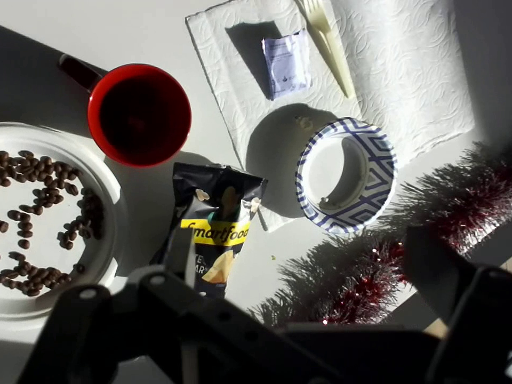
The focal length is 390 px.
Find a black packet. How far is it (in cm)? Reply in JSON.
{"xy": [218, 192], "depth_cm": 43.2}
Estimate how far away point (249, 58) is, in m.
0.459
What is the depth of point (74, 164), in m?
0.413
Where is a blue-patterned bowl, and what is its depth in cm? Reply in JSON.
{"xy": [342, 216], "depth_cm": 51.7}
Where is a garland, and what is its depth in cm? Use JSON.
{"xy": [465, 199], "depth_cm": 58.8}
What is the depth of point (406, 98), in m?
0.532
